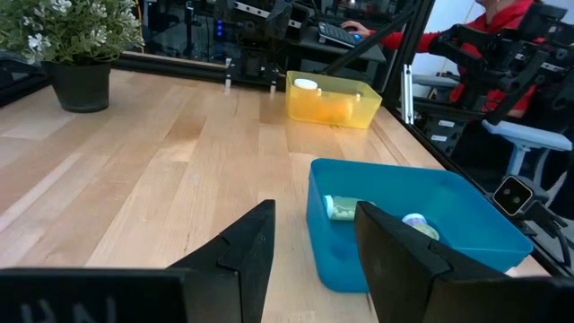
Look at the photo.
Compared with the fingertips, the blue bin at (433,193) sits off to the side by 17 cm right.
The blue bin at (433,193) lies ahead of the gripper tips, along the gripper axis, by 23 cm.
